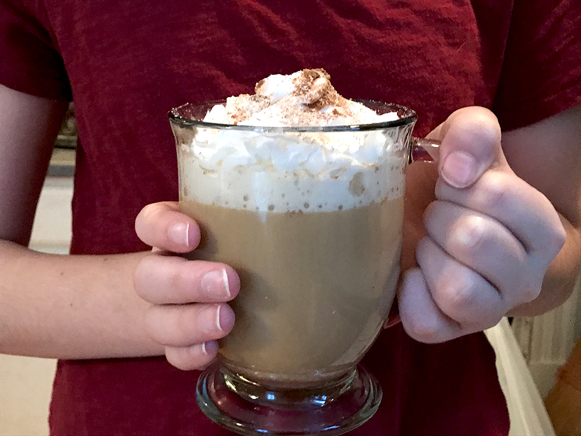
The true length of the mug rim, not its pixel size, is 0.084 metres.
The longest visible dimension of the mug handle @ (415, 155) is 0.075 metres.
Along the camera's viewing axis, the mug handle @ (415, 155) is 0.304 metres out.
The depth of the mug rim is 0.268 metres.
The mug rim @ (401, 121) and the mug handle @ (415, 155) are 0.039 metres apart.
